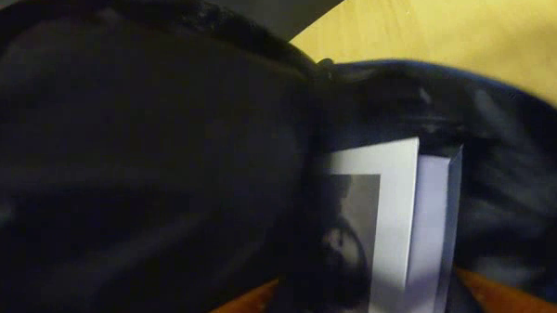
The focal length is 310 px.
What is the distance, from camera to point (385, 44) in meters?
0.342

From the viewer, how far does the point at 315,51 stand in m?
0.467

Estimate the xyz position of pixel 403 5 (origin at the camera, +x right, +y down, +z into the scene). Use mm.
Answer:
(156, -237, 330)

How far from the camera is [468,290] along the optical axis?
98 mm

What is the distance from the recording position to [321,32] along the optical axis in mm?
465

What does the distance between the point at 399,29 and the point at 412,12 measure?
0.108ft

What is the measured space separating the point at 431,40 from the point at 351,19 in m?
0.167

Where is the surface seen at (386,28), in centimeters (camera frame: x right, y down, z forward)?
(13.6, -19.8, 34.7)

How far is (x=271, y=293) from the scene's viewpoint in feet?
0.427

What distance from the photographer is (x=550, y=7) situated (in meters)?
0.162

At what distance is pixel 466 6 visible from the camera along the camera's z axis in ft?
0.816

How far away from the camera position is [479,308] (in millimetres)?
81

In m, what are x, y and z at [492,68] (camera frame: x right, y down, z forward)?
(0.198, -0.099, 0.218)

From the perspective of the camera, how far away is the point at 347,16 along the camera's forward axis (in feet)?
1.374
